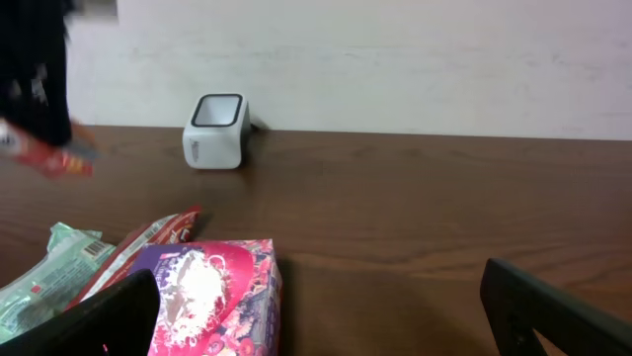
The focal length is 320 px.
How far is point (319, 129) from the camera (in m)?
0.614
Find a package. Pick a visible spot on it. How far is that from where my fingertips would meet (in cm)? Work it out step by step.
Where the fingertips would meet: pixel (312, 294), depth ≈ 9.5 cm
Package: pixel (36, 297), depth ≈ 25.5 cm
Ahead = object depth − fingertip depth = 25.5 − 9.5 = 16.0 cm
Right of the fingertips ≈ -22.2 cm
Down from the fingertips ≈ 6.2 cm
Total distance = √(ahead² + right² + down²) = √(16.0² + (-22.2)² + 6.2²) = 28.1 cm
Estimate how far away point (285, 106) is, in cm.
59.9
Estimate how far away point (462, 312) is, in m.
0.273
